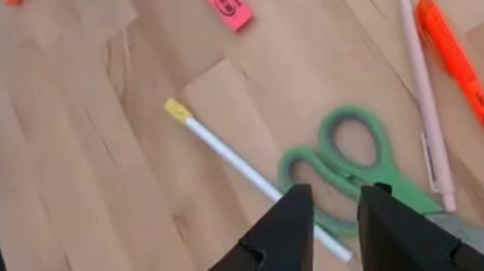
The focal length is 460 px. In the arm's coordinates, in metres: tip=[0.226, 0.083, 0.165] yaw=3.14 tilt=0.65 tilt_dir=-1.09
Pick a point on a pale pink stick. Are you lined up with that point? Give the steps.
Pale pink stick: at (443, 179)
Going straight down, the gripper lands at: (414, 216)
Gap right in the picture ≈ 0.018 m
Gap up in the picture ≈ 0.021 m
Picture right, in the arm's axes = (cos(yaw), sin(yaw)) = (cos(3.14), sin(3.14)) = (-1.000, 0.002)
Picture up, in the arm's axes = (-sin(yaw), cos(yaw)) = (-0.002, -1.000)
Move = gap right × picture right + gap up × picture up = 0.018 × (-1.000, 0.002) + 0.021 × (-0.002, -1.000) = (-0.018, -0.021) m
New position = tip + move = (0.226, 0.083) + (-0.018, -0.021) = (0.208, 0.062) m
Length of the move = √((-0.018)² + (-0.021)²) = 0.028 m
Lined up (within 0.02 m)? 0.028 ≥ 0.02, so no
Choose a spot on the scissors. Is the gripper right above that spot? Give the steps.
Scissors: at (343, 171)
Going straight down, the gripper lands at: (414, 216)
Gap right in the picture ≈ -0.042 m
Gap up in the picture ≈ 0.028 m
Picture right, in the arm's axes = (cos(yaw), sin(yaw)) = (cos(3.14), sin(3.14)) = (-1.000, 0.002)
Picture up, in the arm's axes = (-sin(yaw), cos(yaw)) = (-0.002, -1.000)
Move = gap right × picture right + gap up × picture up = -0.042 × (-1.000, 0.002) + 0.028 × (-0.002, -1.000) = (0.042, -0.028) m
New position = tip + move = (0.226, 0.083) + (0.042, -0.028) = (0.268, 0.055) m
Length of the move = √(0.042² + (-0.028)²) = 0.050 m
Lined up (within 0.02 m)? 0.050 ≥ 0.02, so no
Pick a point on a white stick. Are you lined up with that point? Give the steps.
White stick: at (179, 112)
Going straight down, the gripper lands at: (414, 216)
Gap right in the picture ≈ -0.161 m
Gap up in the picture ≈ 0.074 m
Picture right, in the arm's axes = (cos(yaw), sin(yaw)) = (cos(3.14), sin(3.14)) = (-1.000, 0.002)
Picture up, in the arm's axes = (-sin(yaw), cos(yaw)) = (-0.002, -1.000)
Move = gap right × picture right + gap up × picture up = -0.161 × (-1.000, 0.002) + 0.074 × (-0.002, -1.000) = (0.161, -0.074) m
New position = tip + move = (0.226, 0.083) + (0.161, -0.074) = (0.387, 0.009) m
Length of the move = √(0.161² + (-0.074)²) = 0.177 m
Lined up (within 0.02 m)? 0.177 ≥ 0.02, so no
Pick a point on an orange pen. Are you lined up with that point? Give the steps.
Orange pen: at (436, 34)
Going straight down, the gripper lands at: (414, 216)
Gap right in the picture ≈ 0.019 m
Gap up in the picture ≈ 0.111 m
Picture right, in the arm's axes = (cos(yaw), sin(yaw)) = (cos(3.14), sin(3.14)) = (-1.000, 0.002)
Picture up, in the arm's axes = (-sin(yaw), cos(yaw)) = (-0.002, -1.000)
Move = gap right × picture right + gap up × picture up = 0.019 × (-1.000, 0.002) + 0.111 × (-0.002, -1.000) = (-0.019, -0.111) m
New position = tip + move = (0.226, 0.083) + (-0.019, -0.111) = (0.207, -0.028) m
Length of the move = √((-0.019)² + (-0.111)²) = 0.113 m
Lined up (within 0.02 m)? 0.113 ≥ 0.02, so no
